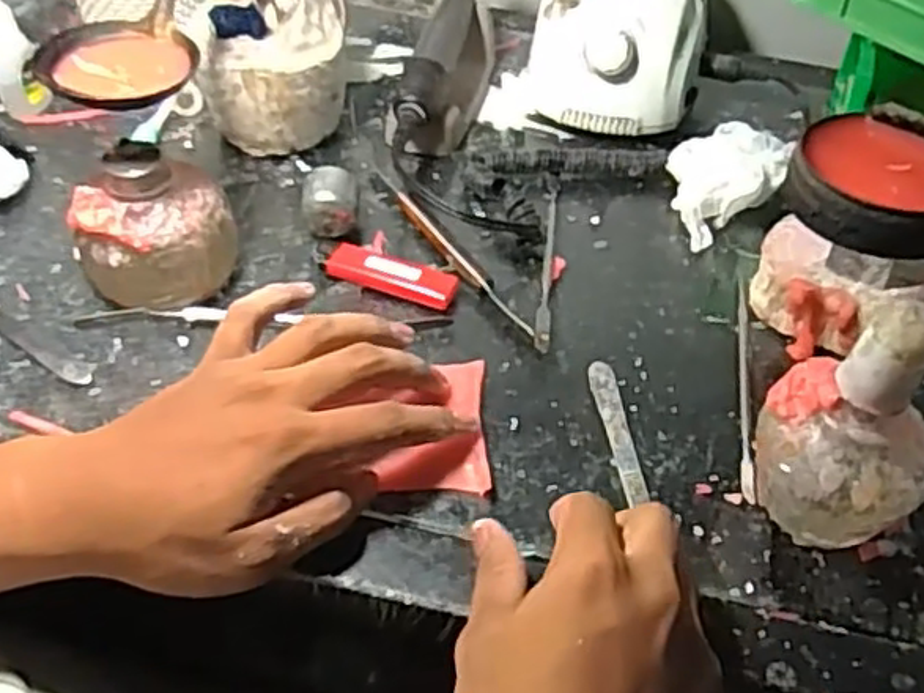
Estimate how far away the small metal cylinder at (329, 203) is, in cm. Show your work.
Edge pixels: (329, 165), (329, 239)
True span ≈ 4.1 cm
Span in the image = 239 - 165 = 74 px
Focal length ≈ 950 px
Depth = focal length · true span / span in the image = 950 · 4.1 / 74 = 52.6 cm
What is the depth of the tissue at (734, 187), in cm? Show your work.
Edge pixels: (685, 229), (794, 141)
True span ≈ 8.5 cm
Span in the image = √((794 - 685)² + (229 - 141)²) = 140 px
Depth = focal length · true span / span in the image = 950 · 8.5 / 140 = 57.7 cm
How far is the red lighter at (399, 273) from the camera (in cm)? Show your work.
Edge pixels: (328, 255), (456, 295)
True span ≈ 7.2 cm
Span in the image = √((456 - 328)² + (295 - 255)²) = 134 px
Depth = focal length · true span / span in the image = 950 · 7.2 / 134 = 51.0 cm
